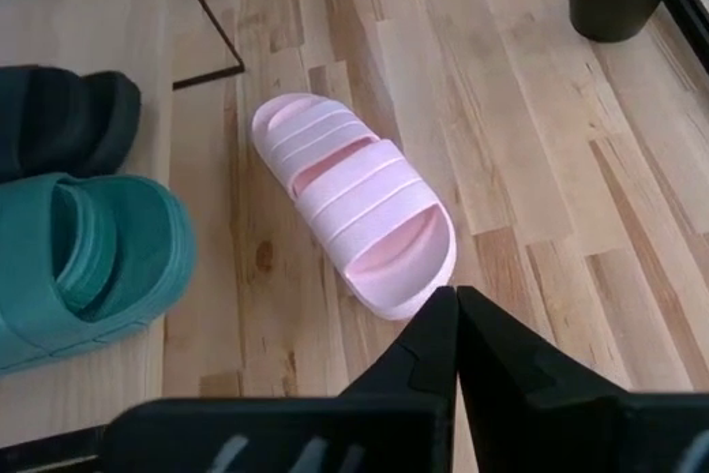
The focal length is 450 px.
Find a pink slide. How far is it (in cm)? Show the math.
Position in the image: (355, 216)
Endpoints: (311, 229), (406, 160)
Size in pixels = sqrt((406 - 311)**2 + (229 - 160)**2) = 117 px
Actual size ~ 9.3 cm
Depth = focal length * actual size / size in pixels = 450 * 9.3 / 117 = 35.8 cm
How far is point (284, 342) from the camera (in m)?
0.398
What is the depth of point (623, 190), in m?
0.419
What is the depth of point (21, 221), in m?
0.223
